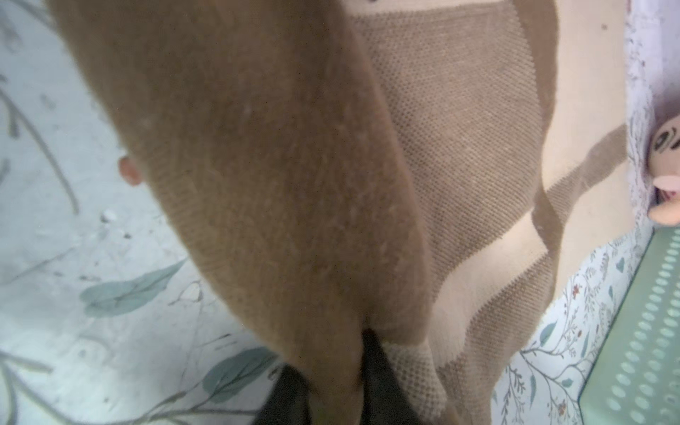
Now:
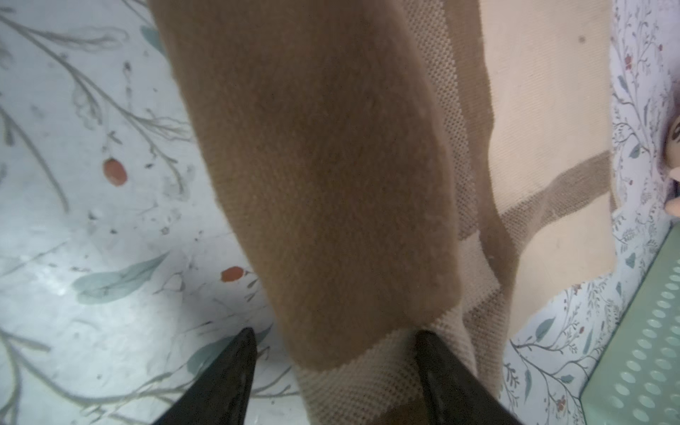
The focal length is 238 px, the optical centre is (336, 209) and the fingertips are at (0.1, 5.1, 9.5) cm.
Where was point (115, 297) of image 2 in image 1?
[127, 309]
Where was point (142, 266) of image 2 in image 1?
[158, 275]
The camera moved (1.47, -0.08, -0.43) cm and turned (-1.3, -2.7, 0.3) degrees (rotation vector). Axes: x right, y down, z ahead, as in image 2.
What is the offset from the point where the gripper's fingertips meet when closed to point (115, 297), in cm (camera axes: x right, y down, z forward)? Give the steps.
Match in image 1: (127, 309)
Lens distortion: small
With the camera's turn undone = (127, 309) rotated by (1.3, 2.7, -0.3) degrees = (148, 300)
Parallax in x = 148 - 115 = 33 px
Pixels from centre = 148 - 336 = -188 px
Depth = (focal length * move right - pixels from centre * move ahead) / parallax = (238 * 1.47 - (-188) * (-0.43)) / 33 = (349.86 - 80.84) / 33 = 269.02 / 33 = 8.2 cm
Right of the camera: about -7.6 cm
Down from the camera: about 2.8 cm
From the fingertips = (right, down, depth) - fingertips = (-7.6, 2.8, 8.2) - (0.1, 5.1, 9.5) = (-7.7, -2.3, -1.3) cm
Would the fingertips close on that exact spot? no
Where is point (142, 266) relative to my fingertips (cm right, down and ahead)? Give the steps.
Match in image 1: (158, 275)
Lens distortion: small
With the camera's turn undone = (158, 275) rotated by (1.3, 2.7, -0.3) degrees = (176, 268)
Parallax in x = 176 - 142 = 34 px
Pixels from centre = 176 - 336 = -160 px
Depth = (focal length * move right - pixels from centre * move ahead) / parallax = (238 * 1.47 - (-160) * (-0.43)) / 34 = (349.86 - 68.8) / 34 = 281.06 / 34 = 8.3 cm
Right of the camera = (x - centre x) * depth / focal length = (142 - 336) * 8.3 / 238 = -6.8 cm
Down from the camera = (y - centre y) * depth / focal length = (266 - 209) * 8.3 / 238 = 2.0 cm
From the fingertips = (right, down, depth) - fingertips = (-6.8, 2.0, 8.3) - (0.1, 5.1, 9.5) = (-6.9, -3.1, -1.2) cm
Would the fingertips close on that exact spot? no
